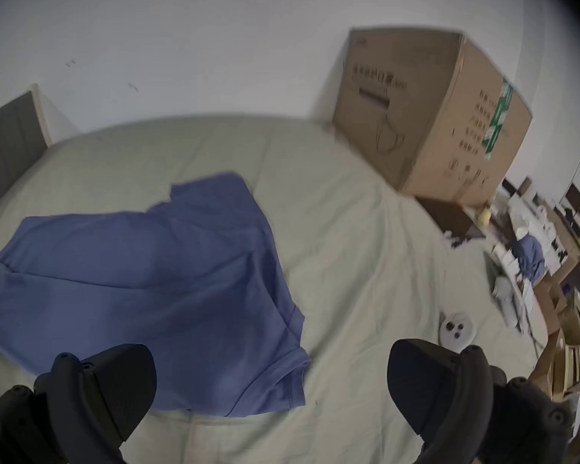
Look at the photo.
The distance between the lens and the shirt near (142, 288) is 24cm.
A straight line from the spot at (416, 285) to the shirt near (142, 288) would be 44cm long.
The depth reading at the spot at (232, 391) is 18cm.
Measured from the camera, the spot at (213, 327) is 23cm away.
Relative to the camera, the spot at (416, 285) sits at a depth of 33cm.
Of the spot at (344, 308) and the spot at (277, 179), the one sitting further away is the spot at (277, 179).
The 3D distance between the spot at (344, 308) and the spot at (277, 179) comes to 32cm.
